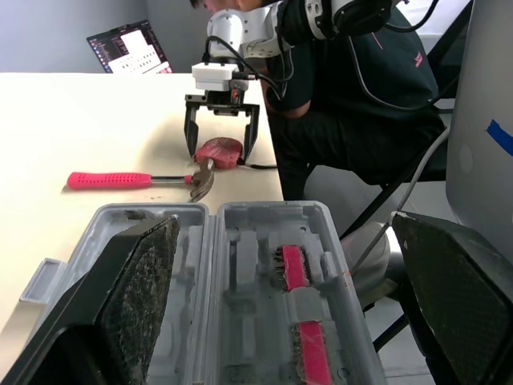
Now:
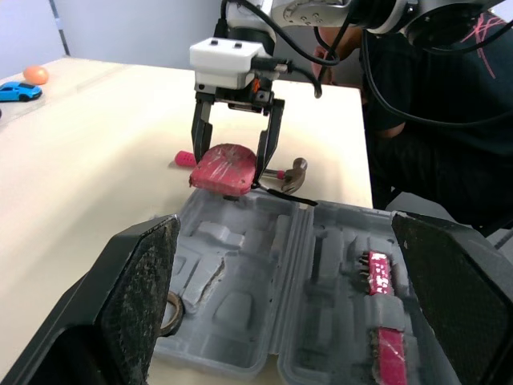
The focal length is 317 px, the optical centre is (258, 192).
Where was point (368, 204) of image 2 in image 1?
[278, 197]
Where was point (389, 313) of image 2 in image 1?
[307, 305]
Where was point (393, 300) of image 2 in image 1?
[309, 291]
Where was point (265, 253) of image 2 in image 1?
[180, 270]
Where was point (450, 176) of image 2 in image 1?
[356, 145]
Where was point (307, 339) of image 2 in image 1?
[233, 353]
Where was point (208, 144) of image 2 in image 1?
moved
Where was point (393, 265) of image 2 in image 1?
[306, 256]
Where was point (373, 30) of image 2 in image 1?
moved
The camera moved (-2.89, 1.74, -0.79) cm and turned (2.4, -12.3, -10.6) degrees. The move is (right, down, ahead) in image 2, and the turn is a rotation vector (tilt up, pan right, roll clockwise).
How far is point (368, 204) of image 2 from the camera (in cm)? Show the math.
Match in image 1: (278, 197)
Lens distortion: small
Corrected for the turn = (278, 197) rotated by (-2.4, 12.3, 10.6) degrees = (345, 221)
Shift in x = 345 − 368 = -23 px
Pixels from centre = 345 − 258 = 87 px
Depth = (focal length × move right − pixels from centre × move ahead) ÷ shift = (317 × (-2.89) − 87 × (-0.79)) ÷ (-23) = (-916.13 − (-68.73)) ÷ (-23) = -847.4 ÷ (-23) = 36.8 cm
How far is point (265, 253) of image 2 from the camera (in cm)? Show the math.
Match in image 1: (180, 270)
Lens distortion: small
Corrected for the turn = (180, 270) rotated by (-2.4, 12.3, 10.6) degrees = (235, 272)
Shift in x = 235 − 265 = -30 px
Pixels from centre = 235 − 258 = -23 px
Depth = (focal length × move right − pixels from centre × move ahead) ÷ shift = (317 × (-2.89) − (-23) × (-0.79)) ÷ (-30) = (-916.13 − 18.17) ÷ (-30) = -934.3 ÷ (-30) = 31.1 cm
